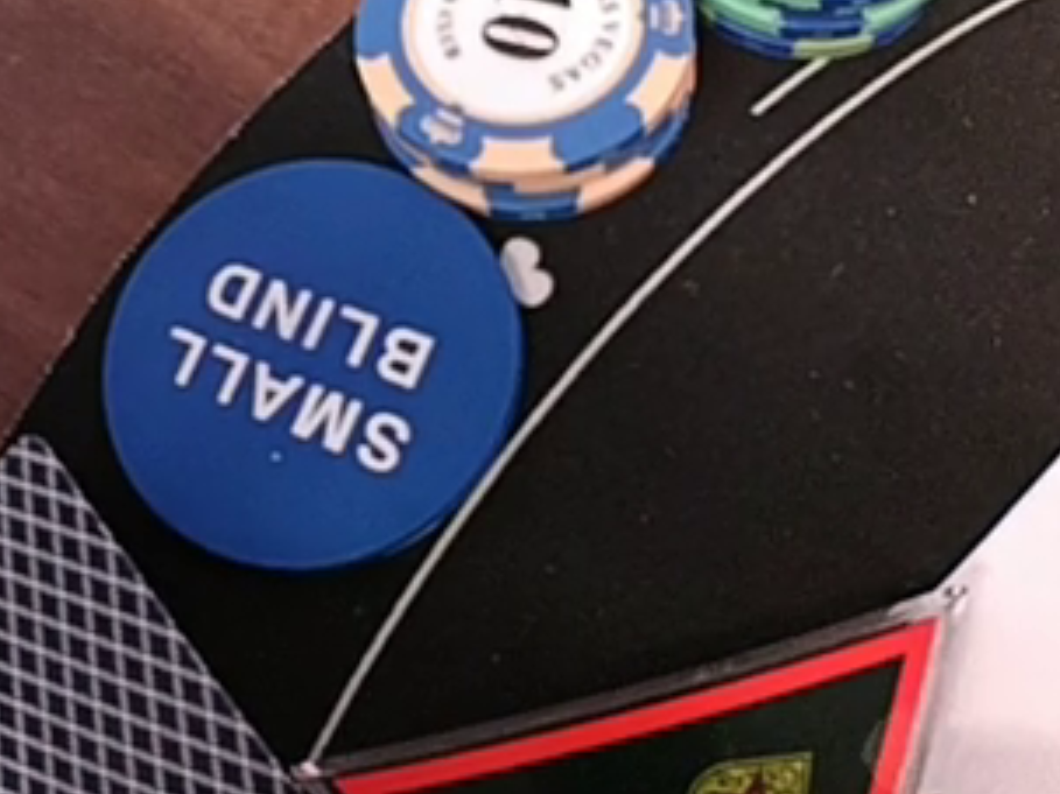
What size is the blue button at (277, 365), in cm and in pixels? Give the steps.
Real size: about 4.8 cm
Edges: (106, 365), (519, 365)
Apparent size = 519 - 106 = 413 px
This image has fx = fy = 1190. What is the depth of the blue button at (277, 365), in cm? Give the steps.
Depth = focal length * real size / apparent size = 1190 * 4.8 / 413 = 13.8 cm
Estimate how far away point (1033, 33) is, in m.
0.130
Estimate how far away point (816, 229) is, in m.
0.128
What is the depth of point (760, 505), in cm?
12.0
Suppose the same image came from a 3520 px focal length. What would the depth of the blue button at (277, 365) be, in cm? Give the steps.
Depth = focal length * real size / apparent size = 3520 * 4.8 / 413 = 40.9 cm
